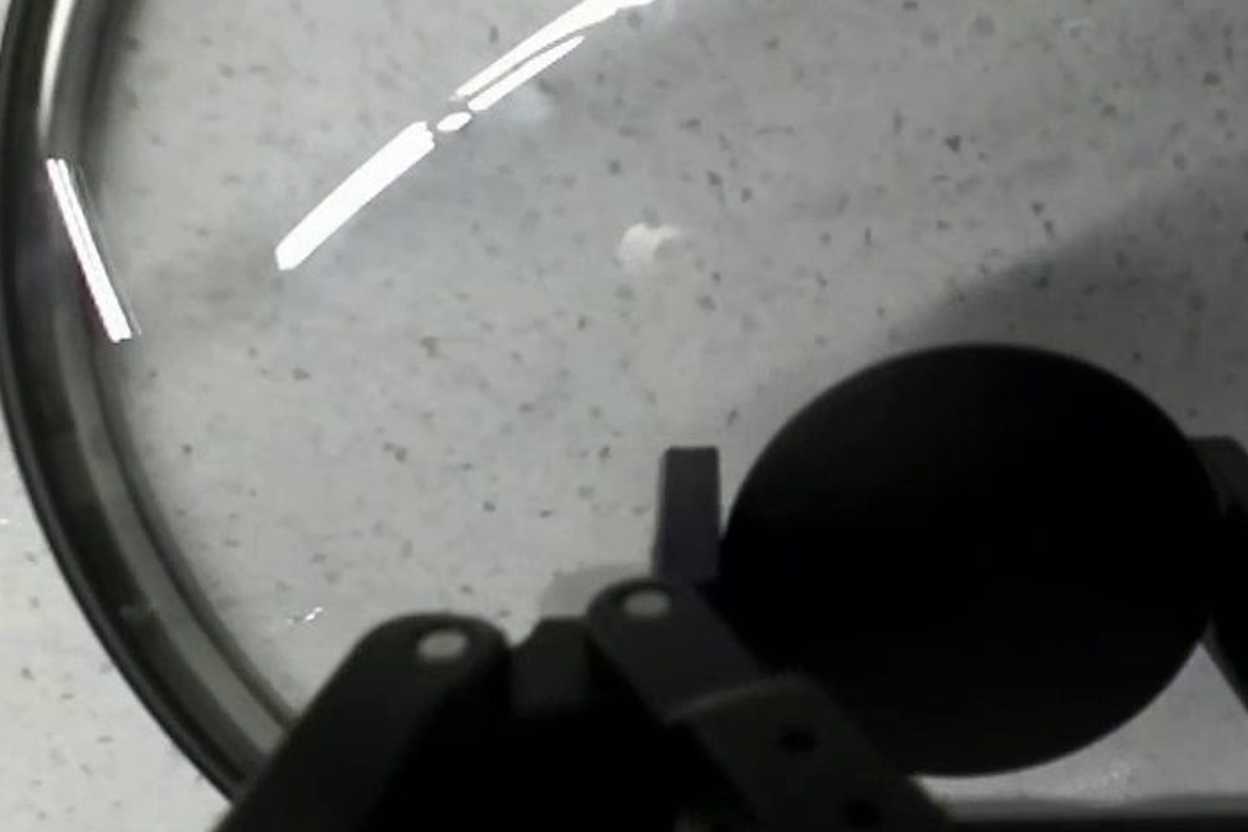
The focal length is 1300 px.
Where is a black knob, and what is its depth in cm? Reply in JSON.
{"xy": [978, 585], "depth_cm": 14.8}
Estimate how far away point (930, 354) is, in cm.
14.6
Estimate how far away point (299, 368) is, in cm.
21.3
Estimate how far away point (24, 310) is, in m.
0.205
